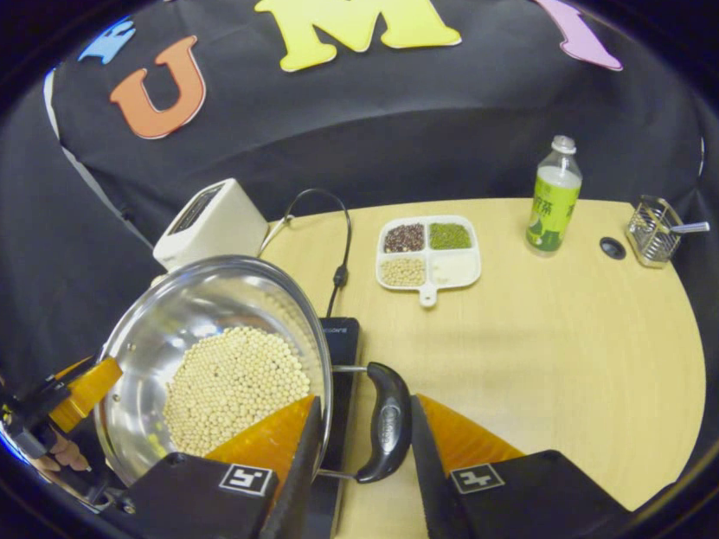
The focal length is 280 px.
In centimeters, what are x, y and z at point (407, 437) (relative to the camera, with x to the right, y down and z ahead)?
(2.4, 9.3, 11.2)

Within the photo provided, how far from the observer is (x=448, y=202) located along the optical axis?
53.7 centimetres

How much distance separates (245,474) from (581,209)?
651 mm

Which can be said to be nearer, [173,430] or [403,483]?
[173,430]

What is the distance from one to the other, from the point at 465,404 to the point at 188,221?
0.54m

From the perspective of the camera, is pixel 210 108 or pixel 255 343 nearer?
pixel 255 343

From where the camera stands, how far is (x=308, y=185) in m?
0.68

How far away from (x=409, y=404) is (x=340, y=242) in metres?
0.43

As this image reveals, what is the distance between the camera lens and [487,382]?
28.2 centimetres

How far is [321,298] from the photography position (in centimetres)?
44.2

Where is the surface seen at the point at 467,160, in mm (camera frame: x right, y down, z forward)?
(244, -287, 559)

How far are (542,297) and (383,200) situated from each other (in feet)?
1.55

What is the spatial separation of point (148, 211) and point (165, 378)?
77.7 centimetres

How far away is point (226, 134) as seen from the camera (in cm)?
55.0

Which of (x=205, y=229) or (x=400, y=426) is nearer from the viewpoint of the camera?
(x=400, y=426)

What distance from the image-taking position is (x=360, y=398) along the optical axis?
29.3 cm

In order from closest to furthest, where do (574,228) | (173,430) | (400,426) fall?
1. (400,426)
2. (173,430)
3. (574,228)

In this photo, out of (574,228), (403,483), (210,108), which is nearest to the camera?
(403,483)

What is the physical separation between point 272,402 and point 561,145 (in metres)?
0.45

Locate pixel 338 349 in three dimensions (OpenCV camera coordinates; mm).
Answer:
(-24, 106, 311)

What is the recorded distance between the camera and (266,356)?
0.789 feet

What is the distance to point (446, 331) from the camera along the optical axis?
34.8 centimetres

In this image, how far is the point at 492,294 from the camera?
0.36m
